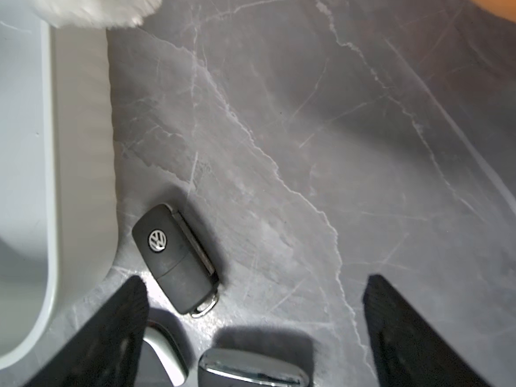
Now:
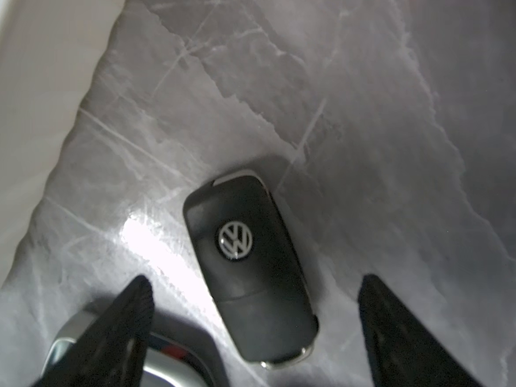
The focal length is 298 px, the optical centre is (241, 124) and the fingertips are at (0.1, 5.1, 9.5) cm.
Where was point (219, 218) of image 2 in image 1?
[147, 231]
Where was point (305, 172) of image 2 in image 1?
[196, 195]
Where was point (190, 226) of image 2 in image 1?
[136, 241]
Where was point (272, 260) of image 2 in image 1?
[178, 247]
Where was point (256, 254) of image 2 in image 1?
[169, 245]
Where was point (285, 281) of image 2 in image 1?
[187, 257]
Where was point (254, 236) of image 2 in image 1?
[167, 236]
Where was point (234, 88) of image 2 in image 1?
[152, 160]
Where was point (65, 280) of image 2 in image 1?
[87, 300]
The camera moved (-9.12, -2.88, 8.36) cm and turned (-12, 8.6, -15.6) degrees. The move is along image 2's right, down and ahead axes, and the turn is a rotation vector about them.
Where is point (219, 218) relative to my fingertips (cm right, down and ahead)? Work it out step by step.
Match in image 1: (147, 231)
Lens distortion: small
Without the rotation = (147, 231) rotated by (12, -8.6, 15.6) degrees = (83, 134)
Shift in x = 83 - 219 = -136 px
Pixels from centre = 83 - 241 = -158 px
Depth = (focal length * move right - pixels from centre * move ahead) / shift = (298 * (-9.12) - (-158) * 8.36) / (-136) = (-2717.76 - (-1320.88)) / (-136) = -1396.88 / (-136) = 10.3 cm
Right of the camera ~ -0.8 cm
Down from the camera ~ 3.1 cm
Offset = (right, down, depth) - fingertips = (-0.8, 3.1, 10.3) - (0.1, 5.1, 9.5) = (-0.9, -2.0, 0.8) cm
Between the fingers? no
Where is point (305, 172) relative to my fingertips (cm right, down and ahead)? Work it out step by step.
Match in image 1: (196, 195)
Lens distortion: small
Without the rotation = (196, 195) rotated by (12, -8.6, 15.6) degrees = (141, 112)
Shift in x = 141 - 305 = -164 px
Pixels from centre = 141 - 241 = -100 px
Depth = (focal length * move right - pixels from centre * move ahead) / shift = (298 * (-9.12) - (-100) * 8.36) / (-164) = (-2717.76 - (-836)) / (-164) = -1881.76 / (-164) = 11.5 cm
Right of the camera ~ 2.4 cm
Down from the camera ~ 1.7 cm
Offset = (right, down, depth) - fingertips = (2.4, 1.7, 11.5) - (0.1, 5.1, 9.5) = (2.3, -3.4, 2.0) cm
Between the fingers? no
